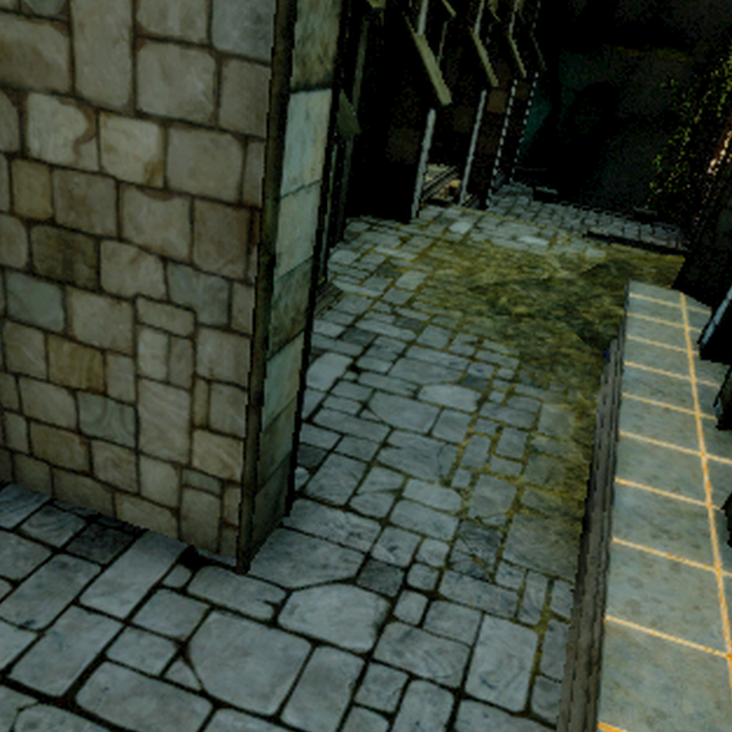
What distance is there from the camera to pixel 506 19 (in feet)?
86.1

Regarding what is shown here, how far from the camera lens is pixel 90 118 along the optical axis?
509cm

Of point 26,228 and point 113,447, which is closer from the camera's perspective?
point 26,228

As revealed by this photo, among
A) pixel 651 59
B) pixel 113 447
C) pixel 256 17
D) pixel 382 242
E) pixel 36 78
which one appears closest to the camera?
pixel 256 17

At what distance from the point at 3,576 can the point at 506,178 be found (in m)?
31.0

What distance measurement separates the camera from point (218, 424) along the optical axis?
5.66m

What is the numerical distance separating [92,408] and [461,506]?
142 inches

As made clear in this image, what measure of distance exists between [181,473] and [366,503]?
198cm

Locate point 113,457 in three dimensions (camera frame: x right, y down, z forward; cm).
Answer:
(-211, 79, 612)

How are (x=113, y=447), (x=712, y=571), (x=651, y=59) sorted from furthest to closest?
(x=651, y=59) → (x=712, y=571) → (x=113, y=447)

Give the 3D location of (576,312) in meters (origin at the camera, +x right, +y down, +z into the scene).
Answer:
(3.54, -0.80, 13.06)

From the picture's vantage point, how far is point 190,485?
5.97 meters

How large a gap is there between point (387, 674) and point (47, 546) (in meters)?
2.97

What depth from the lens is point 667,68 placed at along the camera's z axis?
113 feet

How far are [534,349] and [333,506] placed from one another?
214 inches

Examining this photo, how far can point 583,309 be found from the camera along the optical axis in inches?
518

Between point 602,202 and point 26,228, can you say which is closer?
point 26,228

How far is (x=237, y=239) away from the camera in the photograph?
5069mm

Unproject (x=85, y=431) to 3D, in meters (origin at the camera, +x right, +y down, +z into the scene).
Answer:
(-2.34, 0.58, 6.11)

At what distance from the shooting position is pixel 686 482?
7870 millimetres

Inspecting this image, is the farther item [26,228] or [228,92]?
[26,228]

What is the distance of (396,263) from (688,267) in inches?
207

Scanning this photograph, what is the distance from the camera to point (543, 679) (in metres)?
5.41
